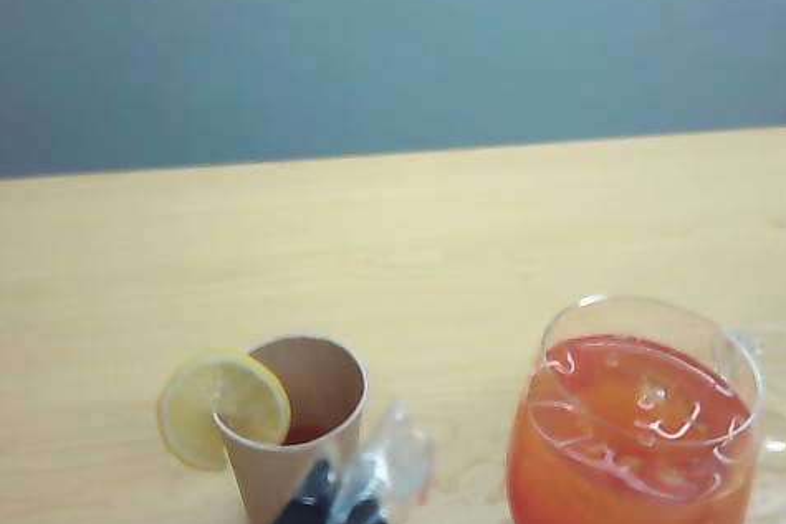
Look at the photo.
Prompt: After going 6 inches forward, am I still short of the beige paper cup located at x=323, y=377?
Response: Yes

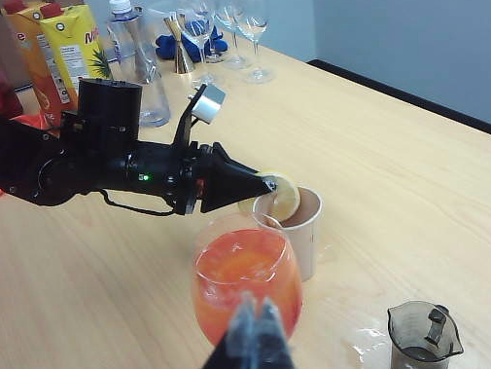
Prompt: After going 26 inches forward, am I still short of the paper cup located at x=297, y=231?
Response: No

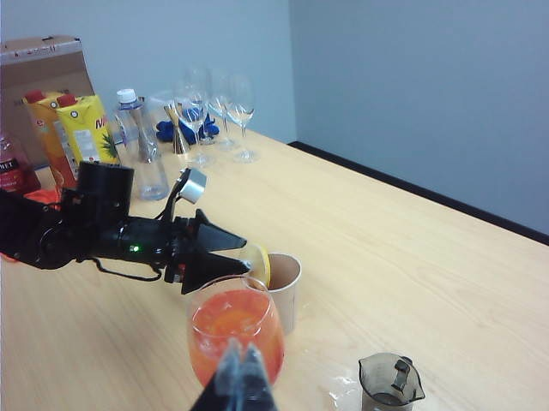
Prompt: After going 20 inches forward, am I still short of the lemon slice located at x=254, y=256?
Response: No

